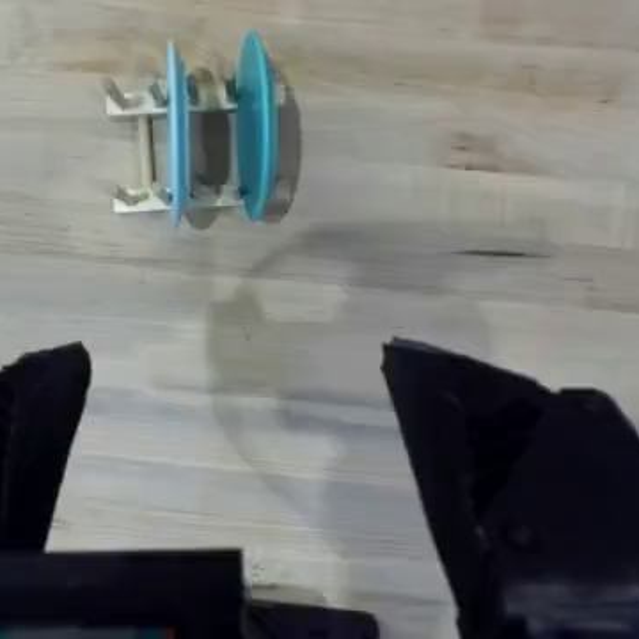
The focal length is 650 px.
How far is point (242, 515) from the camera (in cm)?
48.9
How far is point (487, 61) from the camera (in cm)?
46.3
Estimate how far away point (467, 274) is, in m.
0.472
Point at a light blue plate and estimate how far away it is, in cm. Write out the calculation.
Pixel: (178, 80)
Edge pixels: (176, 50), (180, 219)
Size in pixels = √((180 - 176)² + (219 - 50)²) = 169 px
Actual size ≈ 9.6 cm
Depth = focal length × actual size / size in pixels = 650 × 9.6 / 169 = 36.9 cm
